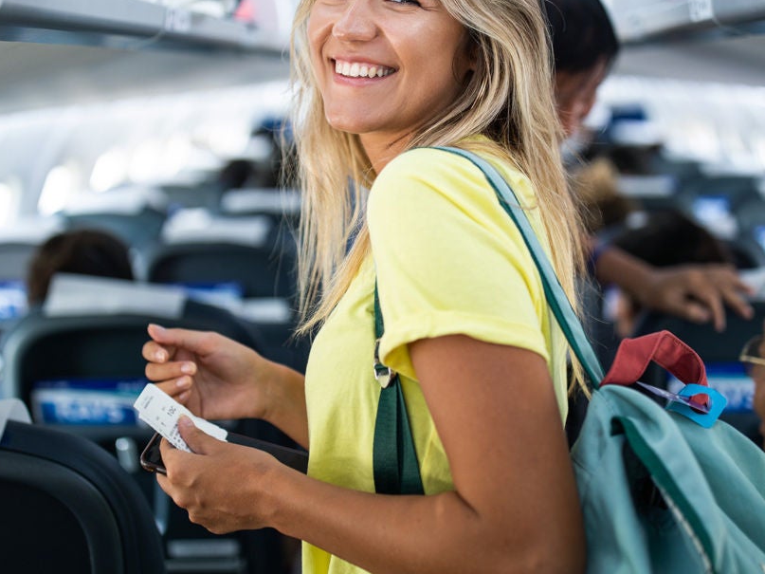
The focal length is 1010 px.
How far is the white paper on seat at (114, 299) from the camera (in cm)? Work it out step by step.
Edge pixels: (47, 295), (186, 298)
Physical size ≈ 35.3 cm
Apparent size = √((186 - 47)² + (298 - 295)²) = 139 px
Depth = focal length × physical size / apparent size = 1010 × 35.3 / 139 = 256.5 cm
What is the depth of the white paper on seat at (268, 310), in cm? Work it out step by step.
Edge pixels: (236, 311), (292, 311)
Physical size ≈ 25.6 cm
Apparent size = 292 - 236 = 56 px
Depth = focal length × physical size / apparent size = 1010 × 25.6 / 56 = 461.7 cm
